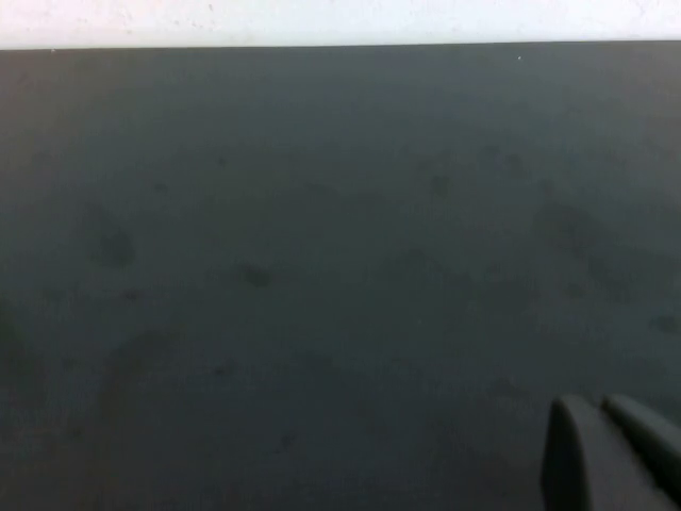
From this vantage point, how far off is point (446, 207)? 39.9 centimeters
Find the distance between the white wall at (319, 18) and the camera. 55.7 centimeters
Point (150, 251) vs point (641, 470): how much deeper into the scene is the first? 26.7 centimeters
